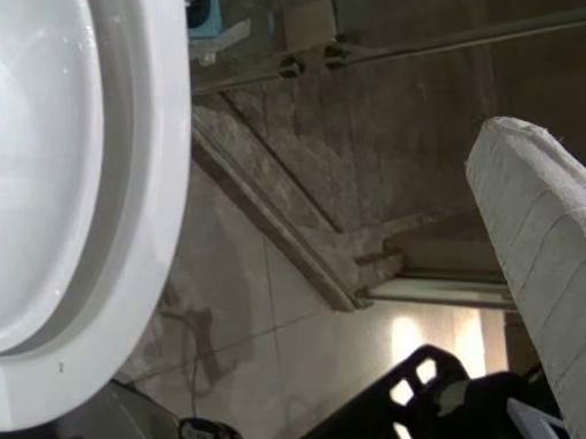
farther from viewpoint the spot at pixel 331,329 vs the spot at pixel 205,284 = The spot at pixel 331,329.
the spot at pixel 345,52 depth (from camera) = 88.7 cm.
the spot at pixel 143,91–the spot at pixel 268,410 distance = 74.4 cm.
